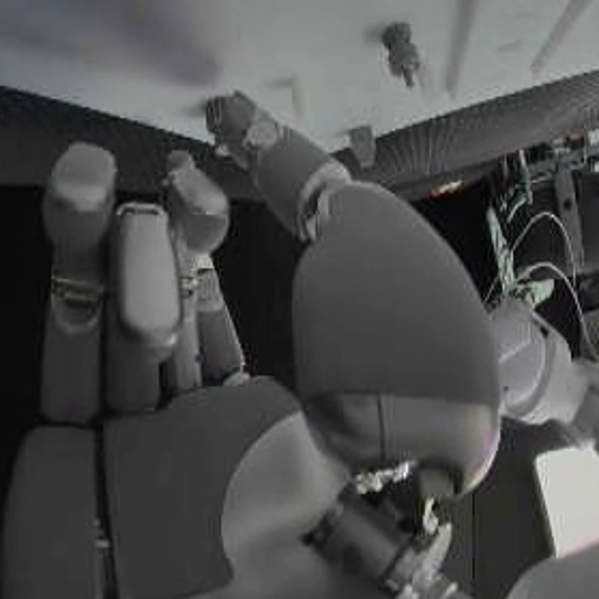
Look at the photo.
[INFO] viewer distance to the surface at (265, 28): 8.6 cm
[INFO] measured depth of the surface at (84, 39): 6.1 cm
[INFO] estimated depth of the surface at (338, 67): 12.4 cm
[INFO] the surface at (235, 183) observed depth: 32.9 cm
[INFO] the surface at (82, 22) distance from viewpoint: 5.5 cm
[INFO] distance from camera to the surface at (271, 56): 10.4 cm
